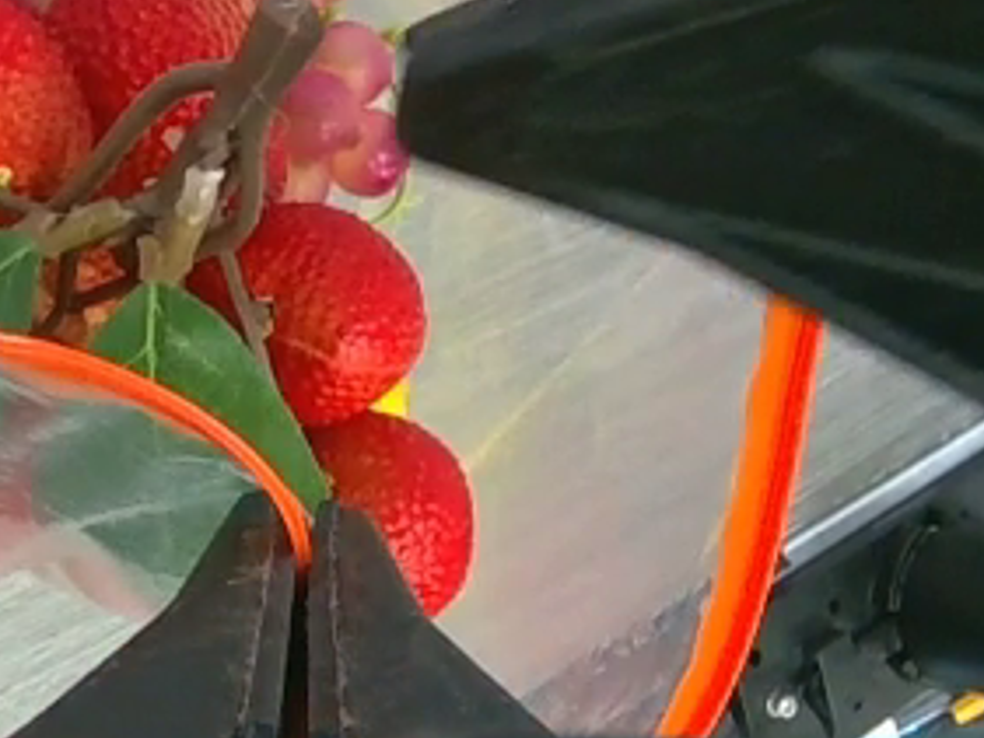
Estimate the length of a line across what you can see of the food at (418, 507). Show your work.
True size ≈ 3.2 cm
Opposite edges: (349, 421), (467, 568)
Size in the image = √((467 − 349)² + (568 − 421)²) = 189 px
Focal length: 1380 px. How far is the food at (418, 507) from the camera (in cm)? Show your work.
Depth = focal length × true size ÷ size in the image = 1380 × 3.2 ÷ 189 = 23.4 cm
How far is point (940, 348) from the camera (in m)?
0.118
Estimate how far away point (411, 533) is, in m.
0.218
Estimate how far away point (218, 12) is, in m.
0.201
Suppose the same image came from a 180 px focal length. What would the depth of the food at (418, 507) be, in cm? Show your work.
Depth = focal length × true size ÷ size in the image = 180 × 3.2 ÷ 189 = 3.0 cm
